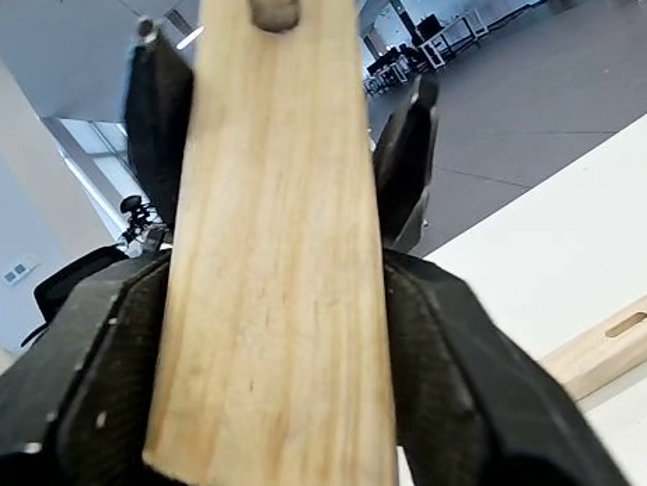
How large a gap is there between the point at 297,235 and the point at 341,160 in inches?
0.74

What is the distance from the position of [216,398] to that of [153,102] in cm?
6.1

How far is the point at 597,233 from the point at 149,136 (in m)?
0.523

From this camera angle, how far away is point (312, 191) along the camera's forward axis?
0.086 metres

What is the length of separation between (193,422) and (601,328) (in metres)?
0.377

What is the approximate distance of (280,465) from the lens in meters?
0.067

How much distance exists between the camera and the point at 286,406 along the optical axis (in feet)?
0.230

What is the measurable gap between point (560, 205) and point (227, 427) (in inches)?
24.39

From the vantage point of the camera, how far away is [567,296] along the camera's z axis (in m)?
0.443

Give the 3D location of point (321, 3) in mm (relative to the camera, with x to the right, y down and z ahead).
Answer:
(-1, -60, 106)

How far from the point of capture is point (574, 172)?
637 millimetres

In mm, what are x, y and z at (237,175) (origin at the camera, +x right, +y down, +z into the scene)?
(-18, -14, 87)

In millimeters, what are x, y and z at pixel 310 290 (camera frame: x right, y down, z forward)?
(-3, 9, 78)

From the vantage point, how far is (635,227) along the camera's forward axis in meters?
0.468

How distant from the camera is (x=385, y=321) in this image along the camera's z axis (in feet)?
0.253

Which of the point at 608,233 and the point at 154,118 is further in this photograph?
the point at 608,233

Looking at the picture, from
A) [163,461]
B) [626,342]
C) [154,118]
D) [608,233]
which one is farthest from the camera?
[608,233]

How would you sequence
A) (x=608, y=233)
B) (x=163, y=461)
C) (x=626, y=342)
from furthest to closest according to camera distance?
(x=608, y=233) > (x=626, y=342) > (x=163, y=461)

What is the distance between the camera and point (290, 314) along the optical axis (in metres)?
0.076

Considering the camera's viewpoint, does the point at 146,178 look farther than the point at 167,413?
Yes

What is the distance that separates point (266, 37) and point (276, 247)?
0.054 m

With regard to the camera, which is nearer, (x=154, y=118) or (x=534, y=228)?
(x=154, y=118)

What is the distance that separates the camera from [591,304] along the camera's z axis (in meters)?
0.416
